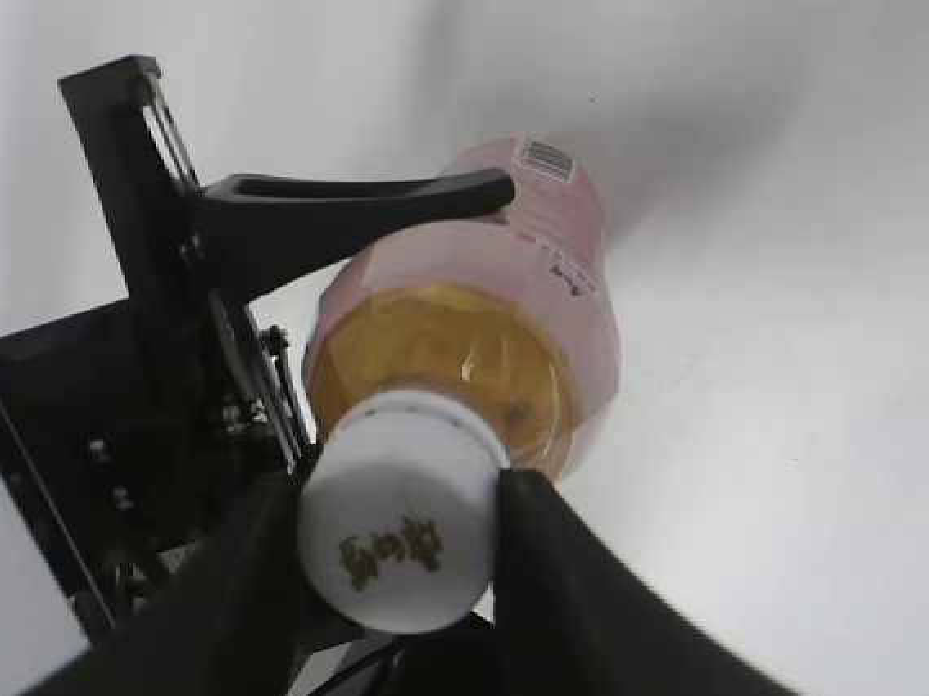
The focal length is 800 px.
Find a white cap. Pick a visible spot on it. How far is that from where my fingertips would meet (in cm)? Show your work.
Where the fingertips would meet: pixel (400, 532), depth ≈ 12.1 cm
White cap: pixel (398, 495), depth ≈ 9.5 cm
Ahead = object depth - fingertip depth = 9.5 - 12.1 = -2.6 cm
Right of the fingertips ≈ 0.0 cm
Down from the fingertips ≈ -1.0 cm
Straight-line distance = √(ahead² + right² + down²) = √((-2.6)² + 0.0² + (-1.0)²) = 2.8 cm
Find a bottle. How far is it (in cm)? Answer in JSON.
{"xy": [461, 361], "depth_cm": 13.0}
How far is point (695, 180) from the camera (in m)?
0.276
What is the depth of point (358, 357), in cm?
13.4
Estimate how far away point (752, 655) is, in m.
0.303
